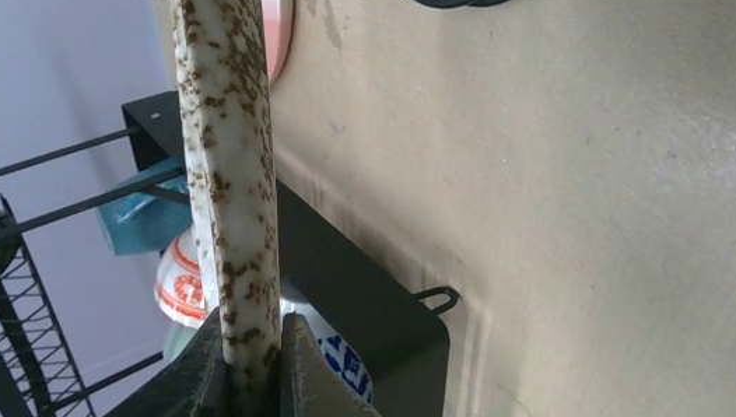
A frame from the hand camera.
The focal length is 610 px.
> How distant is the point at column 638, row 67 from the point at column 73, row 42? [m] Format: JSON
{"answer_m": 0.552}
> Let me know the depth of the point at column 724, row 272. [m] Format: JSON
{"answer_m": 0.207}
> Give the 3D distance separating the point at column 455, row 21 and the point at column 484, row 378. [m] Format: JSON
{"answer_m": 0.192}
